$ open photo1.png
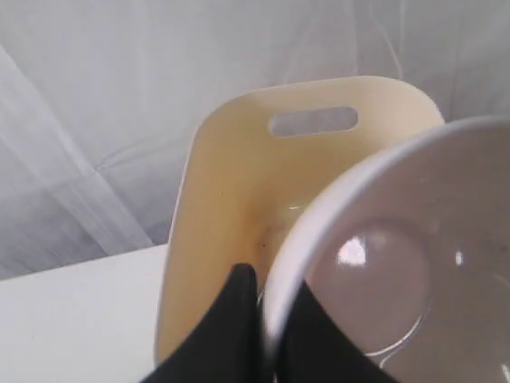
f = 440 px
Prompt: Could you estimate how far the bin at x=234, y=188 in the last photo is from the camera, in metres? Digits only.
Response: 0.366

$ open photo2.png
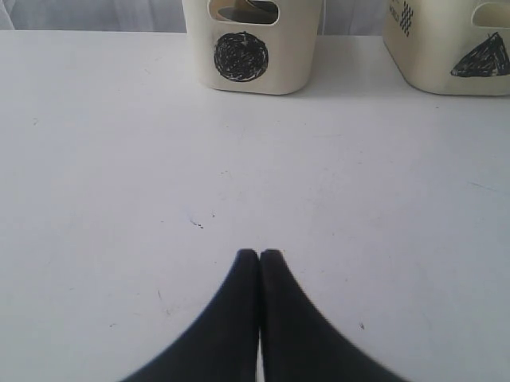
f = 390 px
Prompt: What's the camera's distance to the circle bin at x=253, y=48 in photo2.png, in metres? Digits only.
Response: 0.454

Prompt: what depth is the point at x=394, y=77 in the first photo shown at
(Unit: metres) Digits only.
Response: 0.422

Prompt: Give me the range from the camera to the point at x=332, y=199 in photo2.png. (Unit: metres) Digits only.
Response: 0.357

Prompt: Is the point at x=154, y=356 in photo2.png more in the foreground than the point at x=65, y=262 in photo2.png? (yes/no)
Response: Yes.

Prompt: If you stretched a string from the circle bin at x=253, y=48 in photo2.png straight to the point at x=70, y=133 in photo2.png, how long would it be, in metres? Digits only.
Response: 0.226

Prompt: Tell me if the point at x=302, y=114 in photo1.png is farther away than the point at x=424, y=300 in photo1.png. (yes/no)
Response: Yes.

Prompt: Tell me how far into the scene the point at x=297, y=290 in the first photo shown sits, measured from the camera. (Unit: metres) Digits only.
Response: 0.093

